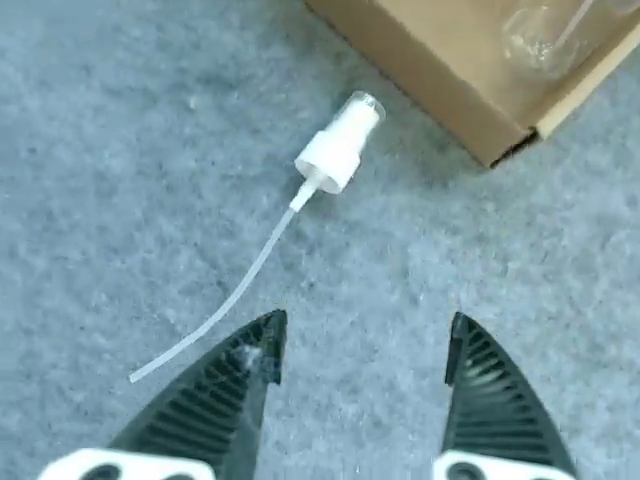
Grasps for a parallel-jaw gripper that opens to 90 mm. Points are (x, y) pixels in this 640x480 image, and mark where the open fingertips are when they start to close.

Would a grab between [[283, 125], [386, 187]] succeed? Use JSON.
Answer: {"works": true}

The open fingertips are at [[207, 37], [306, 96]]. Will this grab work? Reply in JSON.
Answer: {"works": false, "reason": "misses"}

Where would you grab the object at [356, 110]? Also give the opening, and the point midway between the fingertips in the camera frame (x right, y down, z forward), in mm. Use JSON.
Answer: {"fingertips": [[292, 128], [378, 187]], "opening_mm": 45, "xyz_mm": [2, -36, 194]}

